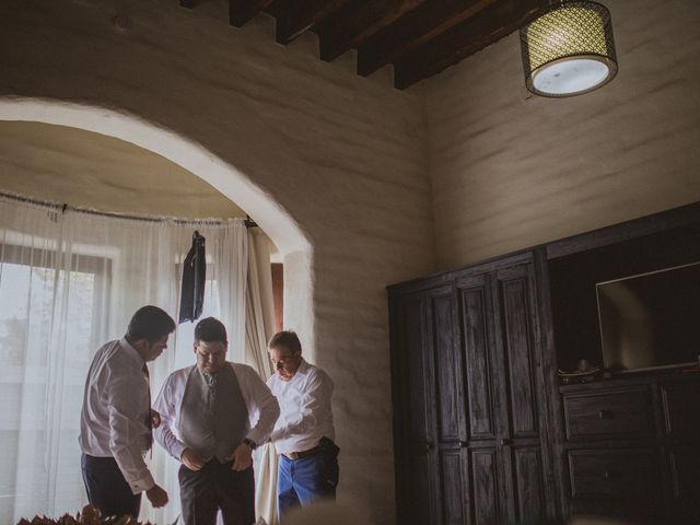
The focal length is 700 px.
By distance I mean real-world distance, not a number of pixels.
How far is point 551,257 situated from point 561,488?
139cm

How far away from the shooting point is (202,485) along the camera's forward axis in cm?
375

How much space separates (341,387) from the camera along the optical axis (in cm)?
519

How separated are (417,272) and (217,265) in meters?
1.66

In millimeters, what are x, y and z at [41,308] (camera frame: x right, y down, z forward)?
(-2167, 326, 4938)

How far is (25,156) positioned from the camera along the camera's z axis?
515cm

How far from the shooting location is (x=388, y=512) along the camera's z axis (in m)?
5.21

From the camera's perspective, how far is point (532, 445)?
439cm

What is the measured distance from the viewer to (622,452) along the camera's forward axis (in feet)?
12.8

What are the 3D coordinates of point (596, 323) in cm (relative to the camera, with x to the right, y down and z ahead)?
(165, 41, 472)

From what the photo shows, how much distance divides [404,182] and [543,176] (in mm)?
1242

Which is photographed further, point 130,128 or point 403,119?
point 403,119

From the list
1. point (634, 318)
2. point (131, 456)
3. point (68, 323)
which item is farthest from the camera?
point (68, 323)

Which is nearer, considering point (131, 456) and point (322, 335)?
point (131, 456)

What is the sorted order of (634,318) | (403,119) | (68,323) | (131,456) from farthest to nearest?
1. (403,119)
2. (68,323)
3. (634,318)
4. (131,456)

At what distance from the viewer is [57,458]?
188 inches

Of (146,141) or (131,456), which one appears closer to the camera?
(131,456)

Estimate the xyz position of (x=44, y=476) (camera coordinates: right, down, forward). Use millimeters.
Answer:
(-2042, 1429, 4703)

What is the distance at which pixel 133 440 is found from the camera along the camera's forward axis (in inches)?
135

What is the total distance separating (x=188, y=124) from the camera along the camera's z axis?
4805 millimetres

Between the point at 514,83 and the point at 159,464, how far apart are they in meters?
4.01

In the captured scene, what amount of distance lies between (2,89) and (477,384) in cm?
348

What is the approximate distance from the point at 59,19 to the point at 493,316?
3374 millimetres
